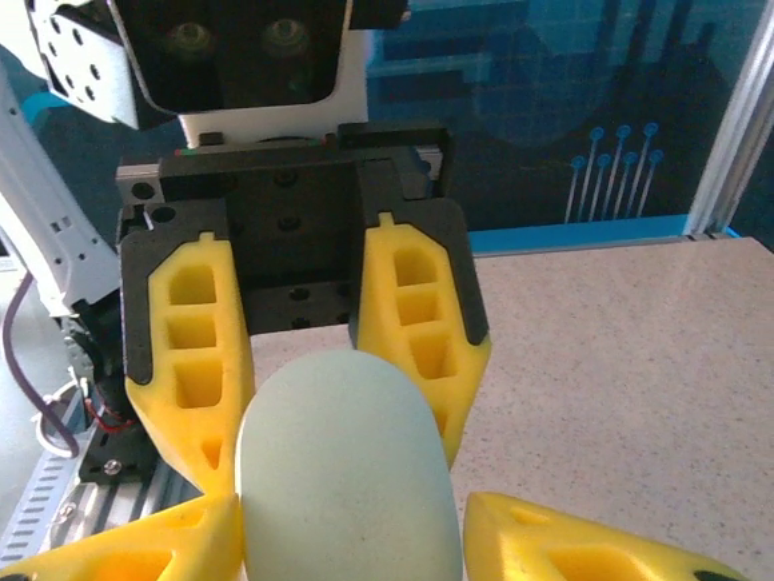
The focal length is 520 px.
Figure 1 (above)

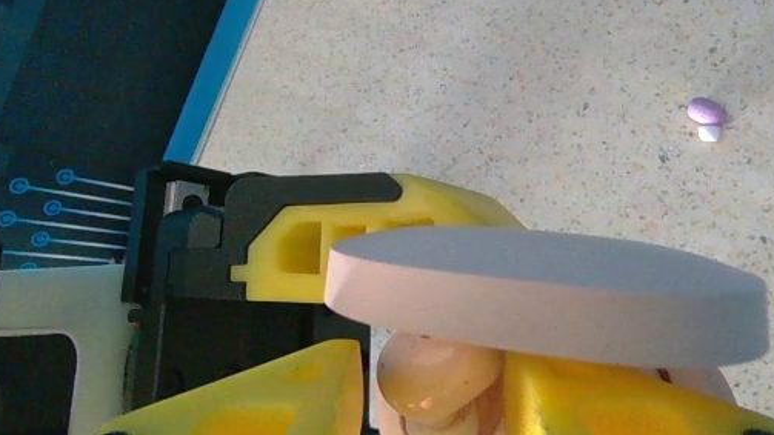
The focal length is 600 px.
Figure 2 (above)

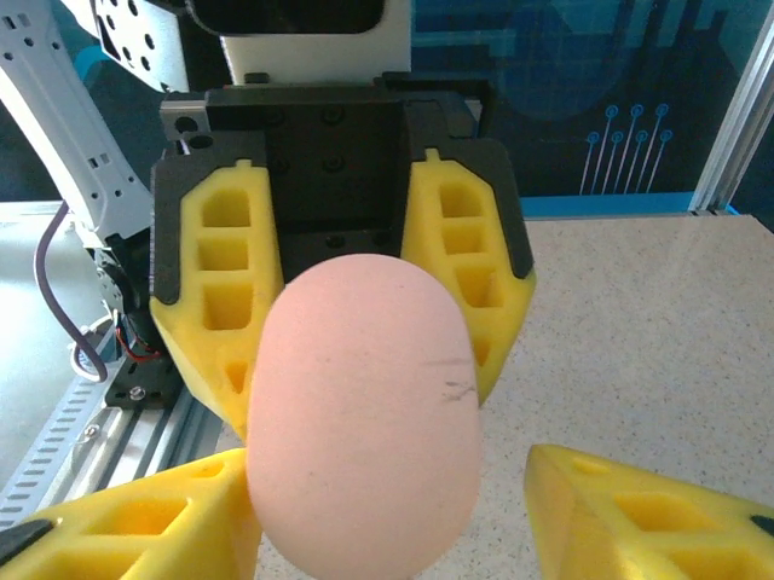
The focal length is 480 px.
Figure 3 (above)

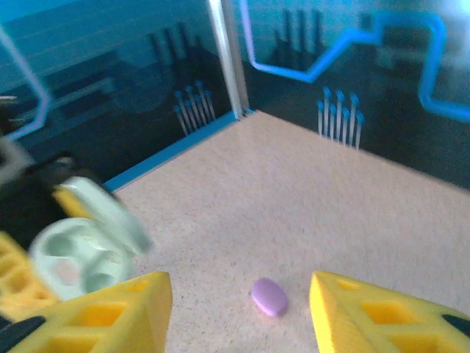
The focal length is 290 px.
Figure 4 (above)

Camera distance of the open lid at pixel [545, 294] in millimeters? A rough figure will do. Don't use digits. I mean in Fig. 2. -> sixty-five millimetres
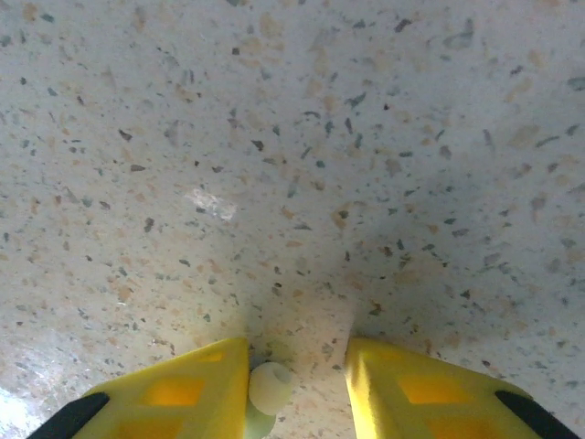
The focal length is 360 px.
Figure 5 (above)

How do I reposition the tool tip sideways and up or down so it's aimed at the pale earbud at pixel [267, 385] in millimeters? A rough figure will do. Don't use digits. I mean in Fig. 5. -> left eight millimetres, then down three millimetres
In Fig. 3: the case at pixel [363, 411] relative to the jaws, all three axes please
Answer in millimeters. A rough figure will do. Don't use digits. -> left five millimetres, then up twenty-one millimetres, then back seven millimetres
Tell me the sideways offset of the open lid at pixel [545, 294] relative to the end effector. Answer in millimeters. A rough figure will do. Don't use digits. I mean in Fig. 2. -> right twelve millimetres
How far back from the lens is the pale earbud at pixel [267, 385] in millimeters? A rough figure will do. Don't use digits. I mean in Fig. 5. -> eighty-eight millimetres
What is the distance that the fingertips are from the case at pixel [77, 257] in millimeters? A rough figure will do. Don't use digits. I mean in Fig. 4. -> one hundred seventeen millimetres
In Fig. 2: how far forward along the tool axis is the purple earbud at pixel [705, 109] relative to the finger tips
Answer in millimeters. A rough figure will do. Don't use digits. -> two hundred fifty-eight millimetres
